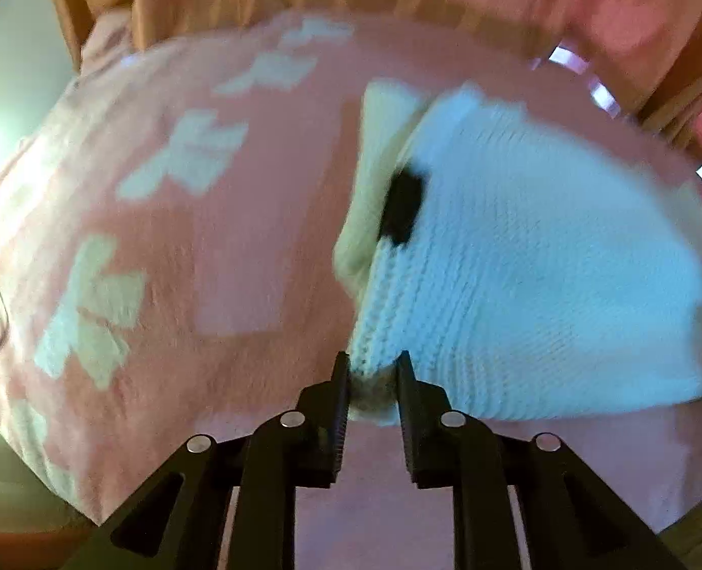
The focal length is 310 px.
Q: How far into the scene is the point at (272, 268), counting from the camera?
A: 7.3 inches
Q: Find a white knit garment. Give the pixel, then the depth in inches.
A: (549, 264), 6.4 inches
